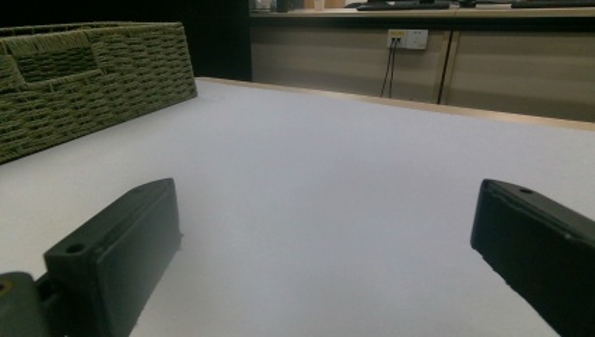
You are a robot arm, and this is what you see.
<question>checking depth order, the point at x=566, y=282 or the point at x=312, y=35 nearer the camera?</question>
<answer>The point at x=566, y=282</answer>
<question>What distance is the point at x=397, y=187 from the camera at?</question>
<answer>Roughly 26.9 centimeters</answer>
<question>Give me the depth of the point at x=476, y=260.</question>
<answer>Roughly 19.4 centimeters</answer>
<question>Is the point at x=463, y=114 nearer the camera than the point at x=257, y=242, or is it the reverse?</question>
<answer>The point at x=257, y=242</answer>
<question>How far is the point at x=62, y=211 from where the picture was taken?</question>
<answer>Roughly 25.2 centimeters</answer>
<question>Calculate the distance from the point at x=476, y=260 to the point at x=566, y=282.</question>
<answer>Roughly 14.6 centimeters</answer>
